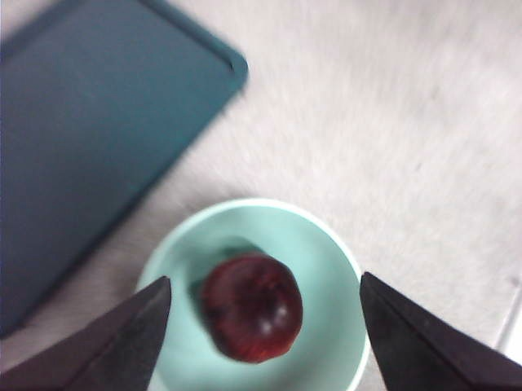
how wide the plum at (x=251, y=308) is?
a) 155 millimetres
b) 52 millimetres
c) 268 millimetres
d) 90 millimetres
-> b
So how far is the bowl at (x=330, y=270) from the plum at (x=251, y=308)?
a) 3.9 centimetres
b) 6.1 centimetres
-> b
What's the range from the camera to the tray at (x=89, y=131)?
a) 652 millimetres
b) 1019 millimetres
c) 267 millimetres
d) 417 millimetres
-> c
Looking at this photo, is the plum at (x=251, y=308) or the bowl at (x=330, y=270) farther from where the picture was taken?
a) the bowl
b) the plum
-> a
